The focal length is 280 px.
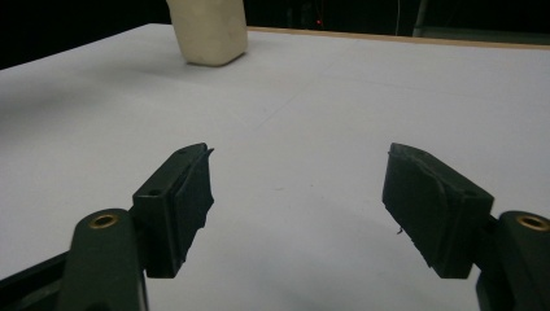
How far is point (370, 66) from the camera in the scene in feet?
1.120

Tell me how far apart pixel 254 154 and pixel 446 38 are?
1.635 meters

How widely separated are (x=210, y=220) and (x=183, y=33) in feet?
0.965

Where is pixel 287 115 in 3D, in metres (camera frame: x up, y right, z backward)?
(0.037, 0.012, -0.265)

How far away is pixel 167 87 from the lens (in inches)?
13.72

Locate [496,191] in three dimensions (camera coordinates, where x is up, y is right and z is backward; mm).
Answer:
(-22, 135, -170)

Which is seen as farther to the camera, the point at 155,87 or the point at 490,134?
the point at 155,87

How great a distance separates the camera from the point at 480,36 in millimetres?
1355

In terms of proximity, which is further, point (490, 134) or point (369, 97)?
point (369, 97)

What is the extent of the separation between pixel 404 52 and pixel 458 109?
0.153 meters

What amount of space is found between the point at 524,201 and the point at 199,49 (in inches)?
14.36

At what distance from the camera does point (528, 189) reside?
0.168 m

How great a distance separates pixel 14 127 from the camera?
298mm

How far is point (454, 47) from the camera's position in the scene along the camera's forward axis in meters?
0.365

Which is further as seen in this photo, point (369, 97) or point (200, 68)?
point (200, 68)

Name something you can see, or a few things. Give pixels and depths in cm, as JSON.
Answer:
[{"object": "cup", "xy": [209, 33], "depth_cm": 35.4}]

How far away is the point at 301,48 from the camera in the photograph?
1.373 feet

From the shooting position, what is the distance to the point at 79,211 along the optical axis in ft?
0.624
